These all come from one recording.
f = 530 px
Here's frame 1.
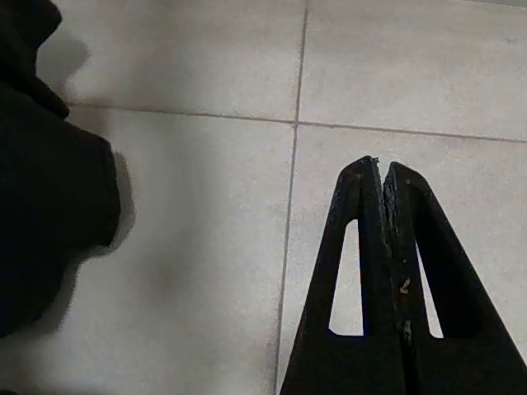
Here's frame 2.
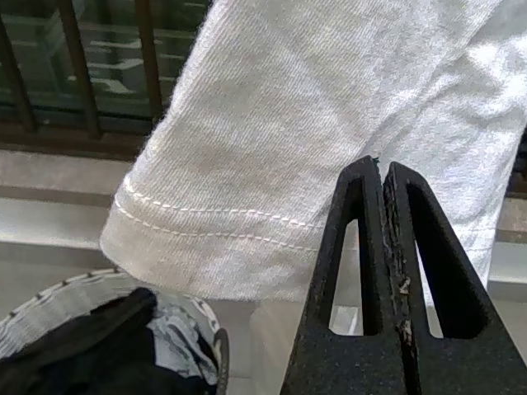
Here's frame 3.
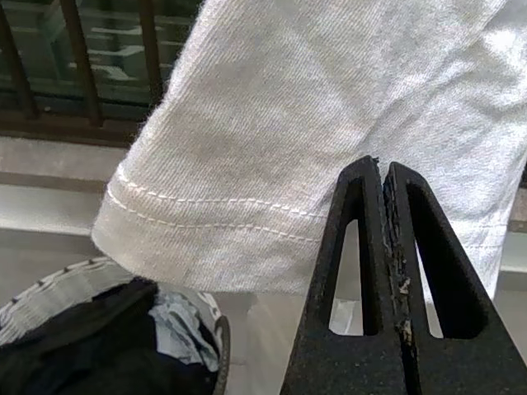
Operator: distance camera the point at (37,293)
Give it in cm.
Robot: approx. 85.2 centimetres
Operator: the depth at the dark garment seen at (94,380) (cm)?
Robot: approx. 75.4 centimetres
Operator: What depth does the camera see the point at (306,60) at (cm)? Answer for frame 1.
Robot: approx. 75.7 centimetres
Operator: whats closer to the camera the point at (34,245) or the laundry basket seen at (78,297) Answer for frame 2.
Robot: the laundry basket seen at (78,297)
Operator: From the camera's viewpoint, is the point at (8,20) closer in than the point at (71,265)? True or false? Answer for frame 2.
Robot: true
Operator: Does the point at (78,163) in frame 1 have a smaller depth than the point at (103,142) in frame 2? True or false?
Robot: true
